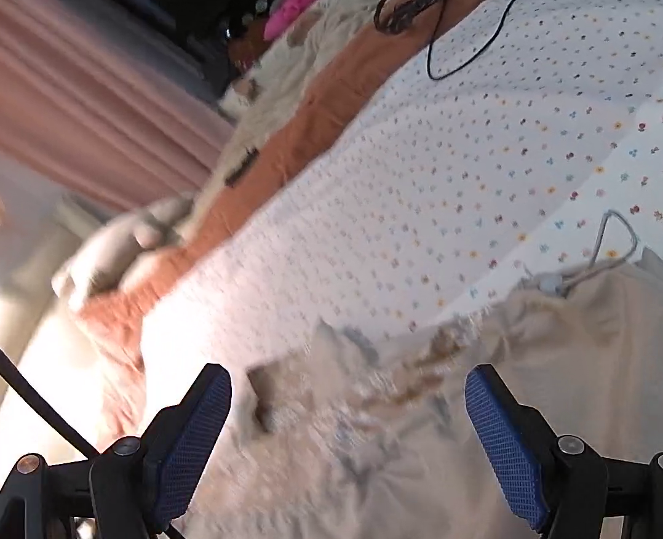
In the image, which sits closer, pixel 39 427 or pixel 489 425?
pixel 489 425

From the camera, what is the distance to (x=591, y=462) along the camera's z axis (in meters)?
0.061

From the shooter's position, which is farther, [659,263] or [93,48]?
[93,48]

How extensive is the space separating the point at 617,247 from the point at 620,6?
0.391 m

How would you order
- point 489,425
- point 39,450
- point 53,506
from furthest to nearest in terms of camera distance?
point 39,450
point 489,425
point 53,506

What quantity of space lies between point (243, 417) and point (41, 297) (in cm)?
141.6

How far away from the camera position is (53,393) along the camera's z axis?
1.067 meters

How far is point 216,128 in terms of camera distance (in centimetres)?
142.8

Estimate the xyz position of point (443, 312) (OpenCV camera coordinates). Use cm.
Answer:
(10.0, 3.9, 33.6)

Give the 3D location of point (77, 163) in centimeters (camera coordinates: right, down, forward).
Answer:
(-116.9, -48.4, 144.5)

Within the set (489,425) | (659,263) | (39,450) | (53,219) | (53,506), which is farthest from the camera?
(53,219)

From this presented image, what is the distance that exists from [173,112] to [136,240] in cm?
53.9

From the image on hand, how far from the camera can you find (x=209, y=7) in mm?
1472

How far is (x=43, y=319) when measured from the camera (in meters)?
1.260

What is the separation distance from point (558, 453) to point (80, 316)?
125.0 cm

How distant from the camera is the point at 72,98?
1.196 m

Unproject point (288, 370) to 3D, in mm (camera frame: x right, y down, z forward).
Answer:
(-52, 123, 459)

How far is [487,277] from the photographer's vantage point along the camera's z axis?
1.039ft

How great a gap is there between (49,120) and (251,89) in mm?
950

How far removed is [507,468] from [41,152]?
78.06 inches

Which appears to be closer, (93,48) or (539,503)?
(539,503)

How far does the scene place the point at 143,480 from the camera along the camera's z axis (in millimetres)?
62

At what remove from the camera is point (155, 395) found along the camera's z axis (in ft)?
2.669
